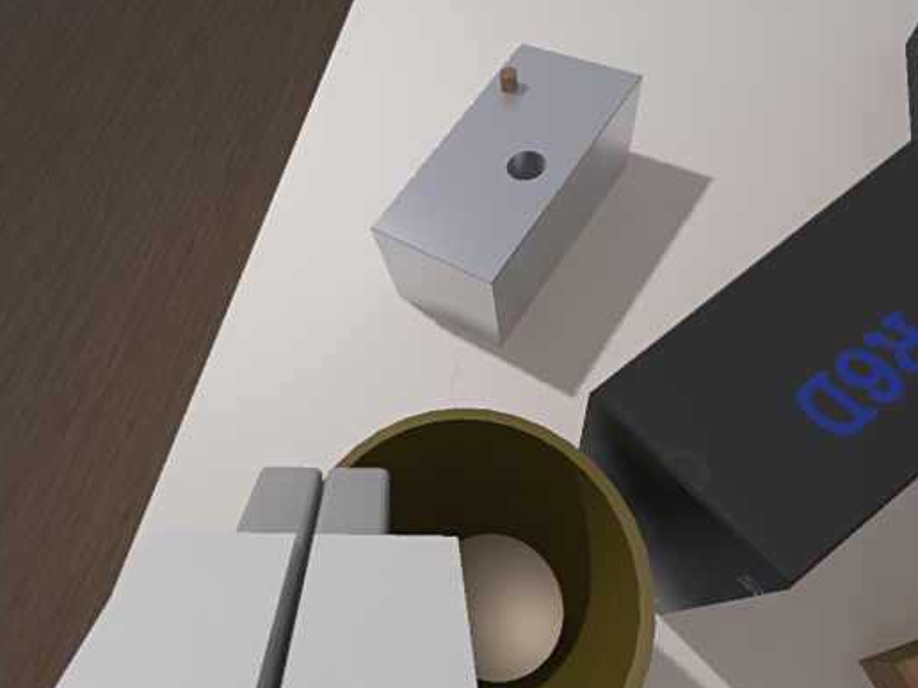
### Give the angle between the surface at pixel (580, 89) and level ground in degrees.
0

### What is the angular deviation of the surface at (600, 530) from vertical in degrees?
7

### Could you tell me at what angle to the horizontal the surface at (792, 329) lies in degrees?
0

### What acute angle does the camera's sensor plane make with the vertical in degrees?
62

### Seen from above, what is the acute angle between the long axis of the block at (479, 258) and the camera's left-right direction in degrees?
56

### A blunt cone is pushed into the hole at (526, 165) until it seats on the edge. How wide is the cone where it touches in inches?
0.6

